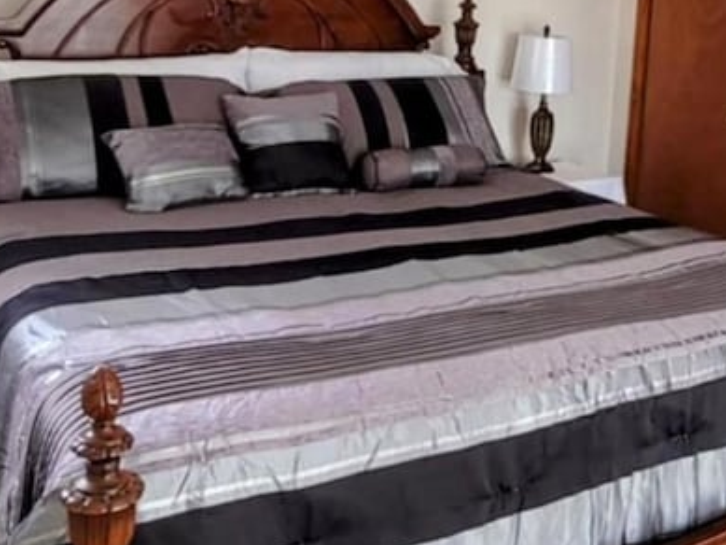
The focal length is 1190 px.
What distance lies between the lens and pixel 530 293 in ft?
7.91

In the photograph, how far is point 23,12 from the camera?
363 cm

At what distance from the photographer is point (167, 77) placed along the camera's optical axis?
3.50m

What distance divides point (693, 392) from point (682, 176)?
2.66m

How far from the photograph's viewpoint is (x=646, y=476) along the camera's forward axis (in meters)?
2.10

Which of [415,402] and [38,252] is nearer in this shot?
[415,402]

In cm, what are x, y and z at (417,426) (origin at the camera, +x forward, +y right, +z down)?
(187, 8, 24)

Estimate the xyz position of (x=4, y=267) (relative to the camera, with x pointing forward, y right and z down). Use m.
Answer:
(2.64, -0.77, -0.01)

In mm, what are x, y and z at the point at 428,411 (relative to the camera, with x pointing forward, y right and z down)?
(1893, 104, 221)

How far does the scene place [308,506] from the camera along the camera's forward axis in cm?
175

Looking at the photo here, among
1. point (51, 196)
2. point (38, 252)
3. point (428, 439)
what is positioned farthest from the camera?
point (51, 196)

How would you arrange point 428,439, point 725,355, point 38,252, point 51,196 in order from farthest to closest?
point 51,196, point 38,252, point 725,355, point 428,439

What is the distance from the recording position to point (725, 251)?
9.02ft

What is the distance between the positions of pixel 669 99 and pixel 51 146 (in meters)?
2.50

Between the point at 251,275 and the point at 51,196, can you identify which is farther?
the point at 51,196

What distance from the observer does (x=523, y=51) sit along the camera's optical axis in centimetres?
440

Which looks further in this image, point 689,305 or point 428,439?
point 689,305

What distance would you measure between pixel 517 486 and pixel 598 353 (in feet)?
1.03

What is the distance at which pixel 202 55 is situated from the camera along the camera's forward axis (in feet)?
12.5

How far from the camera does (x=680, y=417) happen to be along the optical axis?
2.12 meters

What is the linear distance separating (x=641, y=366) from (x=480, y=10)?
2.67 m

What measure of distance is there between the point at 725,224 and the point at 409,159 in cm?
162

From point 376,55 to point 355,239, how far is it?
1.29 m
